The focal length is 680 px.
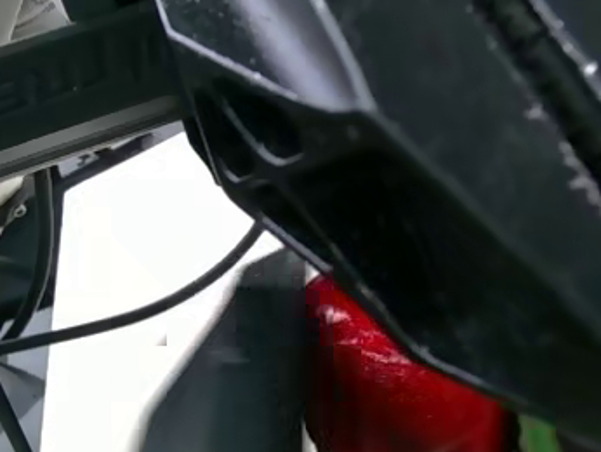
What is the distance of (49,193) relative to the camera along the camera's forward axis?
24.7 cm

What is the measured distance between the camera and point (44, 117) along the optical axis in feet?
0.303

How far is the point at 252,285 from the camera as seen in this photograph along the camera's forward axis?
7.7 cm

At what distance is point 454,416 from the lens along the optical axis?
0.070m

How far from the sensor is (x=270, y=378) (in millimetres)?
64

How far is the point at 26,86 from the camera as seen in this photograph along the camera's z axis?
0.090m
